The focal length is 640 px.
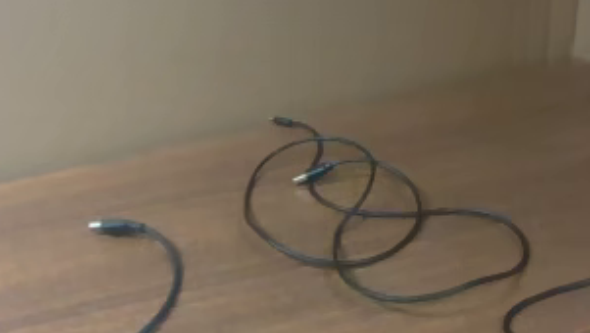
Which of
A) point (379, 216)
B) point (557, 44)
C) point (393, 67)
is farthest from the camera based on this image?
point (557, 44)

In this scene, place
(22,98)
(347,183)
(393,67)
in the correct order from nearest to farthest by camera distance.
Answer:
(347,183)
(22,98)
(393,67)

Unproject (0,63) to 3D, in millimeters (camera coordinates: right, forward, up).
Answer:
(-268, 558, 94)

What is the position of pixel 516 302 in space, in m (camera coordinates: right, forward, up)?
(0.129, 0.384, -0.079)

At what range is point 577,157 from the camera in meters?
0.53

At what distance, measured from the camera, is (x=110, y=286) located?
43.2 cm

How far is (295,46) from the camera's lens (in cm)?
62.9

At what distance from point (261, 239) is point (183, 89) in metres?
0.21

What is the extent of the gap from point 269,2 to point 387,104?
0.16m

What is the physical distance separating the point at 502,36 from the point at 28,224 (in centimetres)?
51.2

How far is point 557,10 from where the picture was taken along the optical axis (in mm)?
696

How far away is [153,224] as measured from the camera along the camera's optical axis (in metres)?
0.50

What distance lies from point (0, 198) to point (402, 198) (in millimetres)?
352

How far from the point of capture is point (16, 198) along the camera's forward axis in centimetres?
55.5

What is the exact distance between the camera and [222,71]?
0.62m

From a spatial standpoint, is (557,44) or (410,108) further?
(557,44)

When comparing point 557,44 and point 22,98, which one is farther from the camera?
point 557,44

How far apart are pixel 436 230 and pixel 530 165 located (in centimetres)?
12.0

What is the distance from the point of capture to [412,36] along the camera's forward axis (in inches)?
26.02

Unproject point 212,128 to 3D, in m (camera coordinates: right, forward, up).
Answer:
(-0.084, 0.638, 0.039)

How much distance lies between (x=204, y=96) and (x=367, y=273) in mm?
281

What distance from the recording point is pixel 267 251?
45.0 cm

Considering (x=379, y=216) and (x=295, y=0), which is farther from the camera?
(x=295, y=0)
